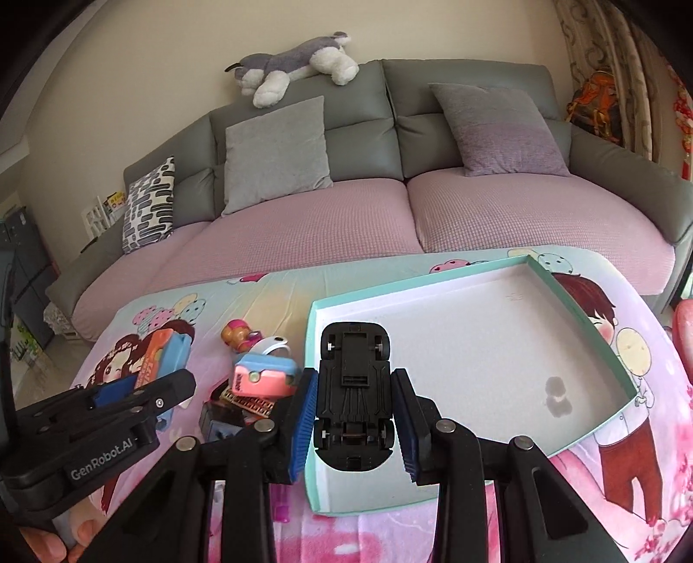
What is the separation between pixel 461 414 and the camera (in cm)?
19.9

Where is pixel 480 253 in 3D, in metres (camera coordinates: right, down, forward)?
(0.196, -0.080, 0.365)

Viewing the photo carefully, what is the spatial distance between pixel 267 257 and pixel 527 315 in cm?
46.4

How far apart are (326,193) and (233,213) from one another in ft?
1.121

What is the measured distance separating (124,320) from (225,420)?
475 millimetres

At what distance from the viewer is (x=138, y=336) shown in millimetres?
381

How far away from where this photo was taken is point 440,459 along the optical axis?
0.067 m

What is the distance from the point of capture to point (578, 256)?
0.304 meters

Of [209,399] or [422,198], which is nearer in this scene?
[209,399]

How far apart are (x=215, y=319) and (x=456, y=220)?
1.533ft

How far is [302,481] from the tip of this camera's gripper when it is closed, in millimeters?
130

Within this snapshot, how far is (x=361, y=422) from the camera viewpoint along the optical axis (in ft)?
0.323

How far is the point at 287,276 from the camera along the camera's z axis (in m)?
0.429

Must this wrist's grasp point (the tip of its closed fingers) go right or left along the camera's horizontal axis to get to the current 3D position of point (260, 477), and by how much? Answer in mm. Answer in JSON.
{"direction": "left", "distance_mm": 24}

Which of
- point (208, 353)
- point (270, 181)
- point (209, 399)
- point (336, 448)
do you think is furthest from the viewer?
point (270, 181)

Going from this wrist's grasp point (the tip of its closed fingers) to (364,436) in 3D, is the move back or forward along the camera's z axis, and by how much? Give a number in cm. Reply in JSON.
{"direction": "back", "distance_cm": 3.3}

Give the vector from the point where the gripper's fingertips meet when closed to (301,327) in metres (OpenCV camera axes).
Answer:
(-0.062, -0.010, 0.195)

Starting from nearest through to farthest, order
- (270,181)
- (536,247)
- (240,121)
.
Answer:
(536,247)
(270,181)
(240,121)

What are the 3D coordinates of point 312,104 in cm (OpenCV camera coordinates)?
(-13.8, -71.5, 74.1)

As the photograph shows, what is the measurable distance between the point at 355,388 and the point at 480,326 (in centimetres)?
20.5

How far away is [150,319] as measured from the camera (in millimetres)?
417

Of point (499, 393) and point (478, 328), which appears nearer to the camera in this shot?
point (499, 393)

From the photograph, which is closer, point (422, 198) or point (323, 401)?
point (323, 401)

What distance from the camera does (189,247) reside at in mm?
692

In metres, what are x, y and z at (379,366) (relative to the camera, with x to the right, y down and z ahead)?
(0.013, 0.027, 0.118)

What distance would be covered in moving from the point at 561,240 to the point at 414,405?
504mm

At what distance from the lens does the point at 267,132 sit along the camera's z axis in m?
0.746
